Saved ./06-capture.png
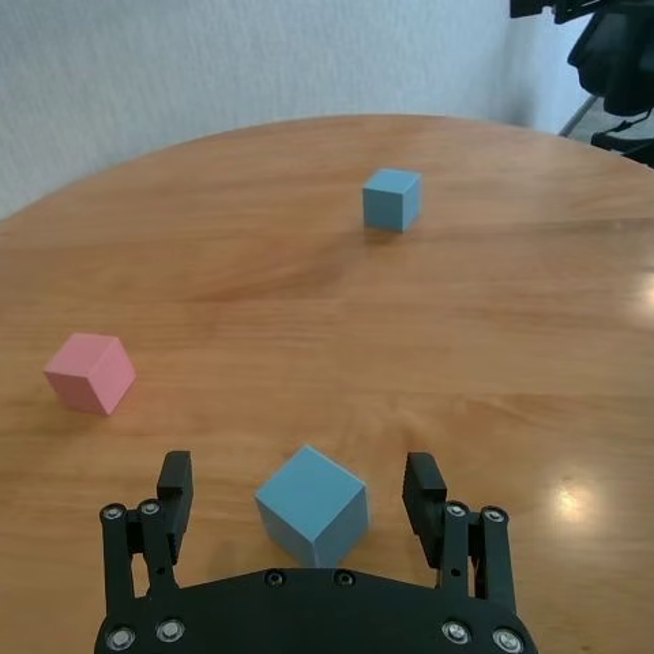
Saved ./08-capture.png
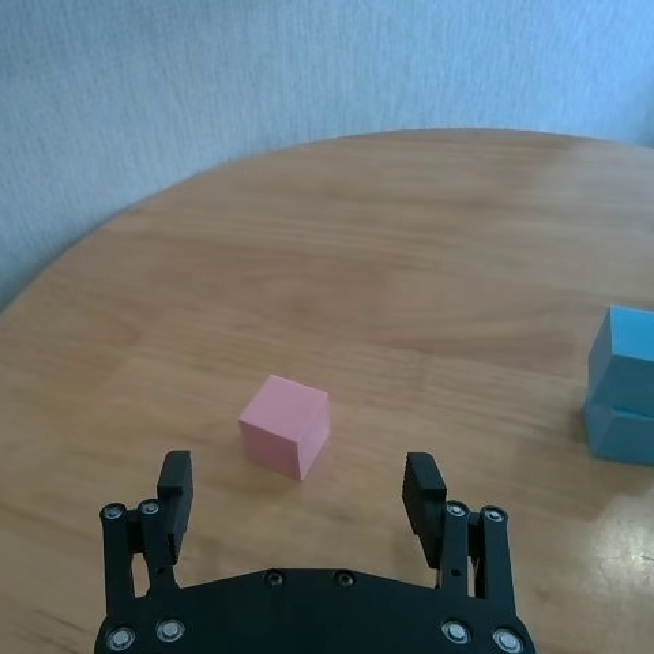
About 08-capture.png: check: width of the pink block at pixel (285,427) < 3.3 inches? yes
